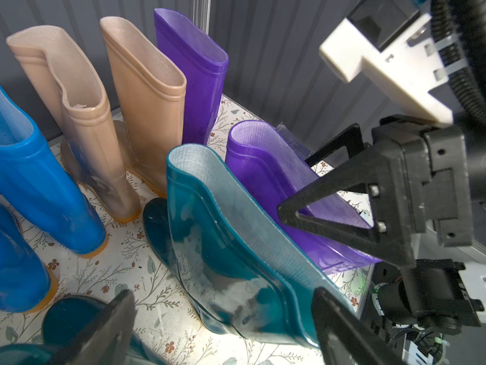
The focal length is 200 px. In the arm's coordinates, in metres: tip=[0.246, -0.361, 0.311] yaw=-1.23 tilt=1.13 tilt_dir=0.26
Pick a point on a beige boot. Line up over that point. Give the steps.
Beige boot: pixel (85, 147)
Spot straight below the gripper: (193, 334)
Error right in the picture ≈ -0.141 m
Error up in the picture ≈ 0.149 m
Picture right, in the arm's axes = (cos(yaw), sin(yaw)) = (cos(-1.23), sin(-1.23)) = (0.334, -0.942)
Picture up, in the arm's axes = (-sin(yaw), cos(yaw)) = (0.942, 0.334)
Move = error right × picture right + error up × picture up = -0.141 × (0.334, -0.942) + 0.149 × (0.942, 0.334) = (0.093, 0.183) m
Target = tip + move = (0.246, -0.361) + (0.093, 0.183) = (0.339, -0.178) m
Length of the move = √(0.093² + 0.183²) = 0.205 m
Lined up to begin with (within 0.02 m)? 0.205 ≥ 0.02, so no
